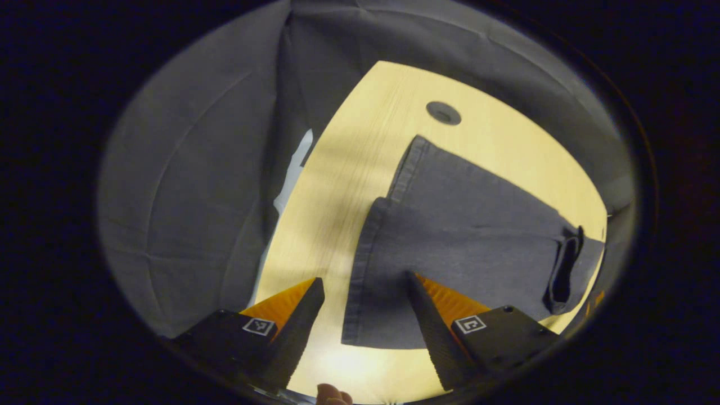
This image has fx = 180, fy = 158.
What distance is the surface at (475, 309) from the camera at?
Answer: 2.9 inches
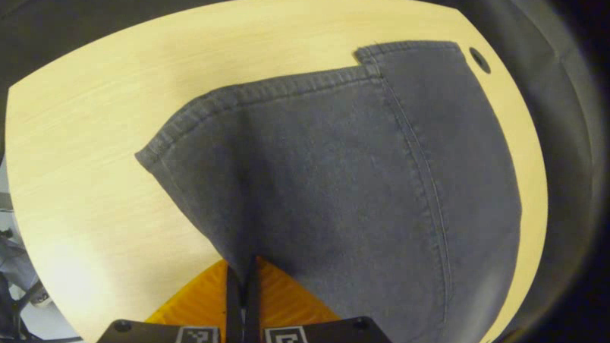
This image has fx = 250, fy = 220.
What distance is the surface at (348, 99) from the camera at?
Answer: 7.1 inches
